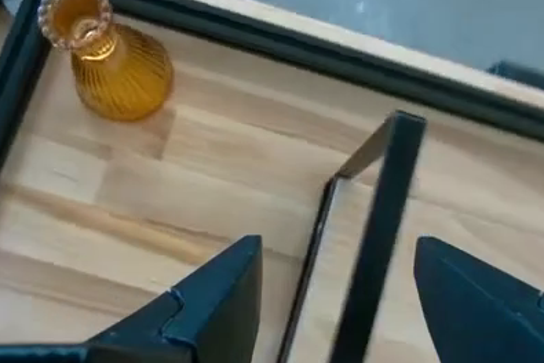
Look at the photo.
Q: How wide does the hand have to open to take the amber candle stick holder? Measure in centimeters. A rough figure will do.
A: 5 cm
